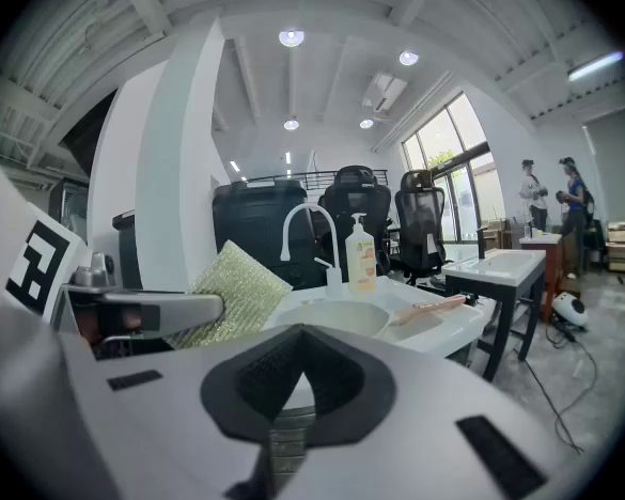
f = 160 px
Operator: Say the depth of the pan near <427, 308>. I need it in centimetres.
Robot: Approximately 33.4 centimetres
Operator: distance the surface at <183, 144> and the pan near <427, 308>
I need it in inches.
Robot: Approximately 35.7 inches
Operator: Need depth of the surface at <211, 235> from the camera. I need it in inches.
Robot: Approximately 24.3 inches
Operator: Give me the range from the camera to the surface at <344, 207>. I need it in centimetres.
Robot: Approximately 92.9 centimetres
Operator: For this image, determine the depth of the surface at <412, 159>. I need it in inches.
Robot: Approximately 185.5 inches
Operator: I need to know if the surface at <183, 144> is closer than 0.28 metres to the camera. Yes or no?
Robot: No
